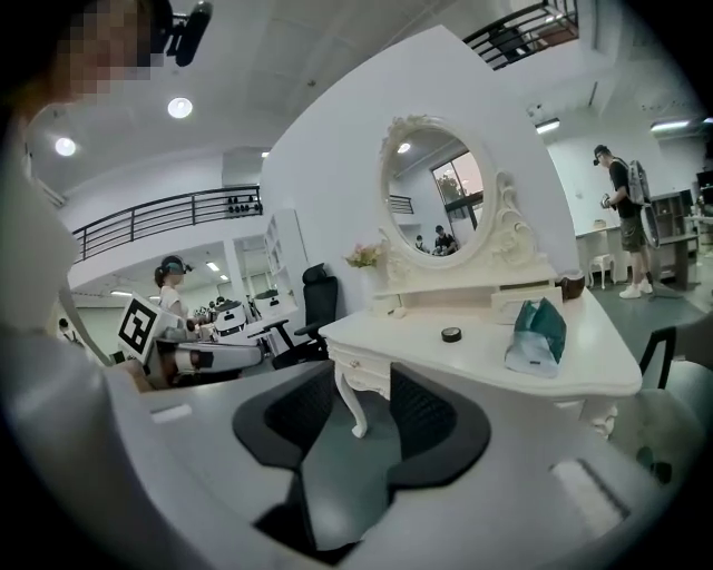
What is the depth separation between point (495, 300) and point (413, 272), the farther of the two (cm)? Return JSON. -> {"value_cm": 42.0}
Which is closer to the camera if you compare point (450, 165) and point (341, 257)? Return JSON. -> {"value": "point (450, 165)"}
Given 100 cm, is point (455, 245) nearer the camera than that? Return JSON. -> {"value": true}
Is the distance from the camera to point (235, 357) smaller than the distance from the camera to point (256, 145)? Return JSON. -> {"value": true}
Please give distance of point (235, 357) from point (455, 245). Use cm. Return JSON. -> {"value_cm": 74.5}
